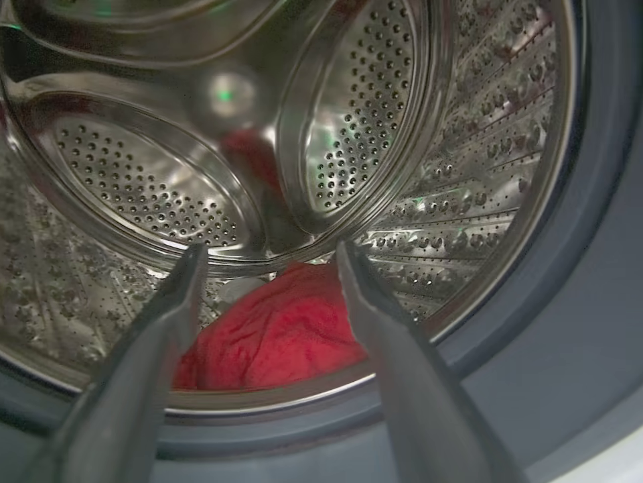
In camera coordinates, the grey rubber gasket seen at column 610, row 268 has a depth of fourteen centimetres.
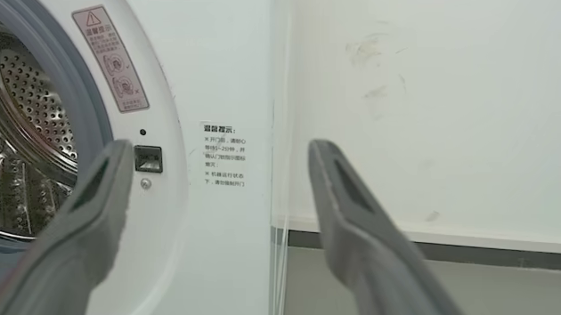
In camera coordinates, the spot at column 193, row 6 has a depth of twenty-seven centimetres.
